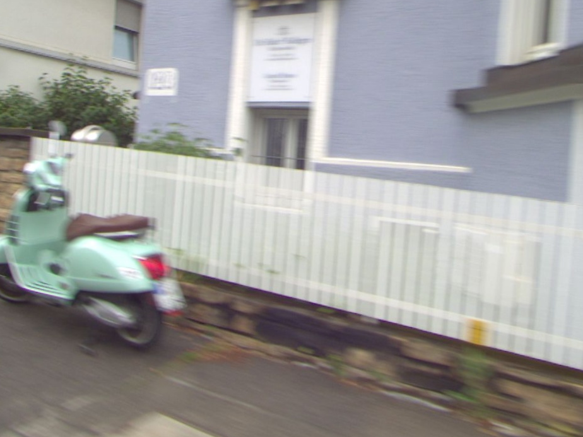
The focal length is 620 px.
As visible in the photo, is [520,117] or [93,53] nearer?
[520,117]

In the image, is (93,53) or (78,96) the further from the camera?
(93,53)

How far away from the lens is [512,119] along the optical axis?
4980 mm

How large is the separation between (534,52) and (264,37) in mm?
2889

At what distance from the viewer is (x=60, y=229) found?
4.88m

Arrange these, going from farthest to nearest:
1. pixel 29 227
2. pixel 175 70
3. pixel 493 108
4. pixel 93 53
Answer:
pixel 93 53, pixel 175 70, pixel 493 108, pixel 29 227

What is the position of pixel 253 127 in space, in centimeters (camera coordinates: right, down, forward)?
(-43, -100, 708)

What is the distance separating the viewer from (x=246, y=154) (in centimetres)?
702

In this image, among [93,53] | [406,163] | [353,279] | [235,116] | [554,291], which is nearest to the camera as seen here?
[554,291]

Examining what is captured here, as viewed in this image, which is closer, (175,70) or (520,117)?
(520,117)

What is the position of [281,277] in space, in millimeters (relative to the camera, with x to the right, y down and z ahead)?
(-75, 412, 4554)

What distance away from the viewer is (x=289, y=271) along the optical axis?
464cm

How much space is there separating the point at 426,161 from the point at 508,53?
3.90 feet

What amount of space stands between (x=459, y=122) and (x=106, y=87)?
36.2 feet

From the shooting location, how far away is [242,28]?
6.90 m

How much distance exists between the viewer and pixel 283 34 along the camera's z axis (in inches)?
262

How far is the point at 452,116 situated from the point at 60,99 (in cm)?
963

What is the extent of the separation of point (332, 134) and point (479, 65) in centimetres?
158

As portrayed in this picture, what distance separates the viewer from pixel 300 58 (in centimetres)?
653

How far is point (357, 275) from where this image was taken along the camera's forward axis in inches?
169

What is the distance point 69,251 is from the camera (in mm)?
4603

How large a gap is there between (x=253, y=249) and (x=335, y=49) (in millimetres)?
2602

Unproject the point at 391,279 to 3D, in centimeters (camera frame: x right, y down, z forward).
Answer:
(66, 39, 413)
